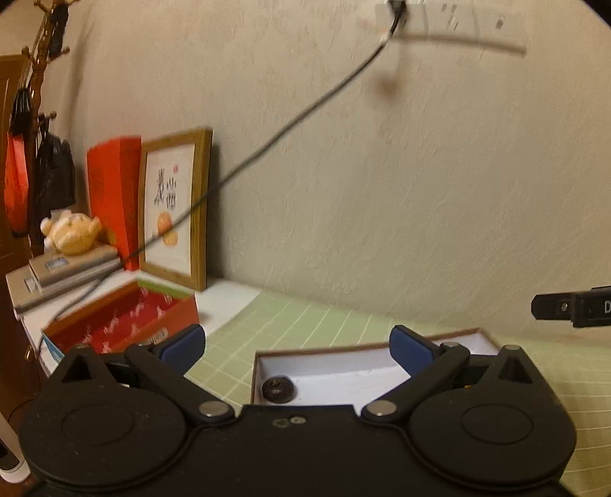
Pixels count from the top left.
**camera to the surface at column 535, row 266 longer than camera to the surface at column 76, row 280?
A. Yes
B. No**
B.

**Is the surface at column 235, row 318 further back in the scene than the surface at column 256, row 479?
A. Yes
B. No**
A.

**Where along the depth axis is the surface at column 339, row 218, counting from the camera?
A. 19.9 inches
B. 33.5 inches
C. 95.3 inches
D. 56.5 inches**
A.

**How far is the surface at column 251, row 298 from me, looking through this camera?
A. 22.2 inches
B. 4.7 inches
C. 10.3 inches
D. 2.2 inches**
A.

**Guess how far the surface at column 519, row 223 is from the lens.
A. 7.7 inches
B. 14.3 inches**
B.

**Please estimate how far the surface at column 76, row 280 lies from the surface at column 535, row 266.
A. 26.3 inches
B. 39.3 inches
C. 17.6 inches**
B.

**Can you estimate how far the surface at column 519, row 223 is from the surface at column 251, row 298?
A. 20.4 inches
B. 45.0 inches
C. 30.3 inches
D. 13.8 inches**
A.

